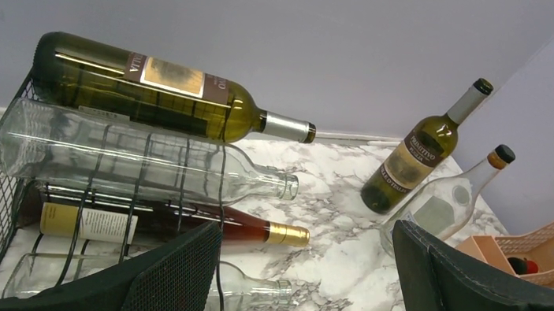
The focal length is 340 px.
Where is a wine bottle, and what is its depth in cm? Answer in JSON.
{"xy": [426, 146], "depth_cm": 54.5}
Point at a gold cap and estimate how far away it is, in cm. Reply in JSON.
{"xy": [288, 235], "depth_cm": 46.6}
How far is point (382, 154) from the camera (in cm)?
80.6
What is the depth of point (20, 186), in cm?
31.8
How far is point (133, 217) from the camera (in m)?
0.358
